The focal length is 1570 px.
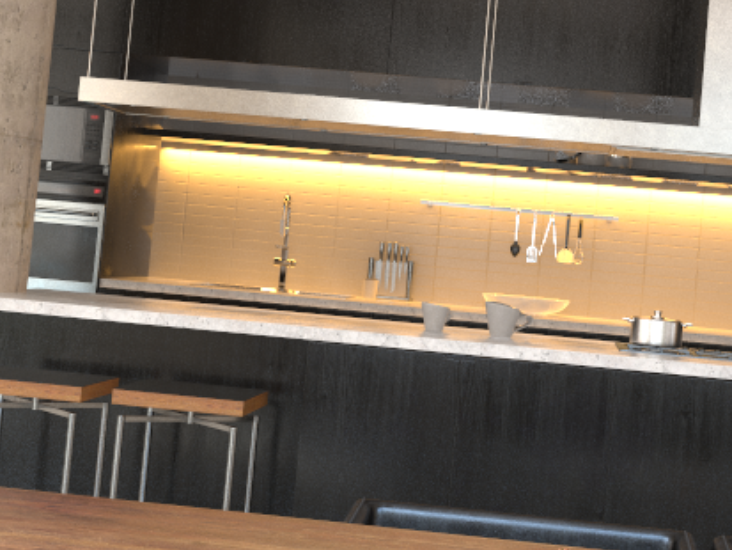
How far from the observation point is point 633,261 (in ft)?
30.1

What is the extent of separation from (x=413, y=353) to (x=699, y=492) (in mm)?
1097

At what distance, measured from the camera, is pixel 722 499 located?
5442 millimetres

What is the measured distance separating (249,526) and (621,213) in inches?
264

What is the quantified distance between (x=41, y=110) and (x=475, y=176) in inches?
141

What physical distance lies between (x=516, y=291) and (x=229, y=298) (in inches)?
70.9

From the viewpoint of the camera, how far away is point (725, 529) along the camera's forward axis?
17.8ft

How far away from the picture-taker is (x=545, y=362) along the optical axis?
5.57m

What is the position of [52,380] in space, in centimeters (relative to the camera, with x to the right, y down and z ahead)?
(-107, 36, 548)

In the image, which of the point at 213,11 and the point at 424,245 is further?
the point at 424,245

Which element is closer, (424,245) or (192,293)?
(192,293)

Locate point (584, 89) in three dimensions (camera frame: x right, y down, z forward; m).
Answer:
(1.15, -0.98, 8.21)

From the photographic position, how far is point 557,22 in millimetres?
8222

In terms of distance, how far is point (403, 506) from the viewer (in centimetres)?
326

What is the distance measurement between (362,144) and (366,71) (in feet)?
3.52

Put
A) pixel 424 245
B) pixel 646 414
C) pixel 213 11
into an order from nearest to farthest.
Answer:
pixel 646 414
pixel 213 11
pixel 424 245

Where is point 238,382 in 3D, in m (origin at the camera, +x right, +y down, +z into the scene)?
(-0.48, 0.40, 5.99)

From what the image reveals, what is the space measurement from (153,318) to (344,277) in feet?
12.4

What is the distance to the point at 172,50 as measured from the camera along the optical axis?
27.8 feet

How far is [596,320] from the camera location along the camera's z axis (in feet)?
28.9

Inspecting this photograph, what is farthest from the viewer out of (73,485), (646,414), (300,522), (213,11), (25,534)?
(213,11)

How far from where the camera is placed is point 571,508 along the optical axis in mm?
5504
